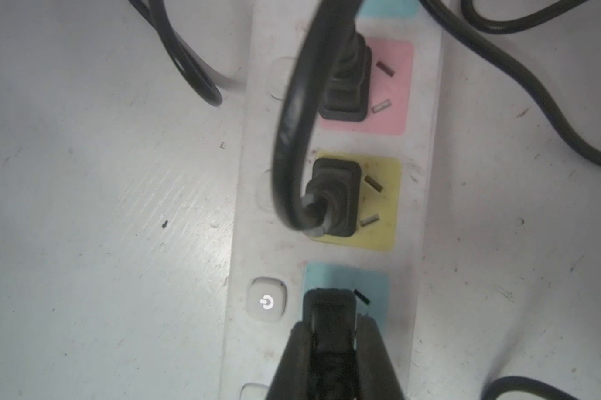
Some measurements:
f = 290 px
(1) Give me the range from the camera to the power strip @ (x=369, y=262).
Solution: about 12.0 centimeters
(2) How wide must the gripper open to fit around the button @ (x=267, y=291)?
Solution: about 1.7 centimeters
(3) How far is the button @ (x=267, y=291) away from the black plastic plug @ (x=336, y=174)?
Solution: about 5.8 centimeters
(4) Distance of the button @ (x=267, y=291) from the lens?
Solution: about 12.6 centimeters
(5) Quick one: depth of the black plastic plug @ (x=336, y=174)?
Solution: about 11.1 centimeters
